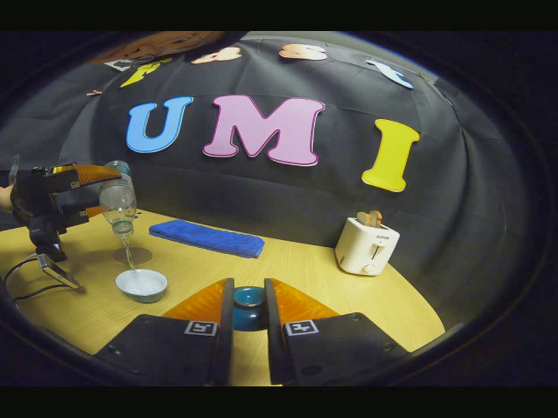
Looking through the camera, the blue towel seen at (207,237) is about 47.7 centimetres away.
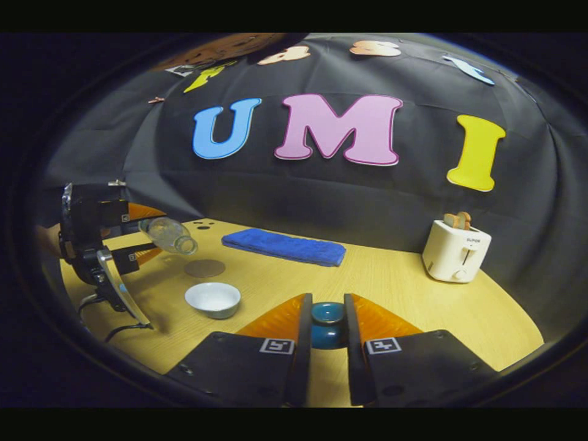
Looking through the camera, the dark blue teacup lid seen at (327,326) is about 10.0 centimetres away.
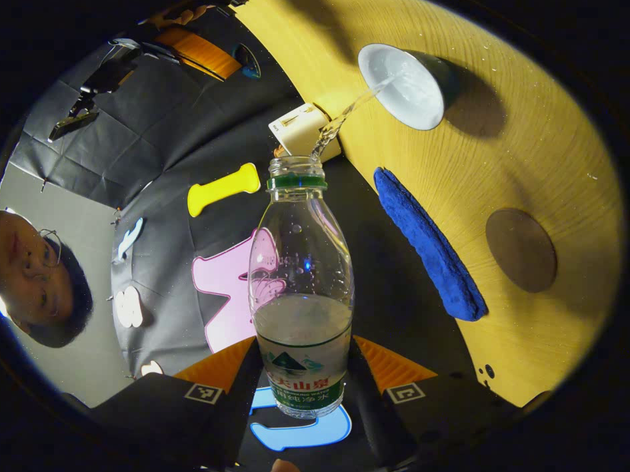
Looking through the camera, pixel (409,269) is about 46.8 centimetres away.
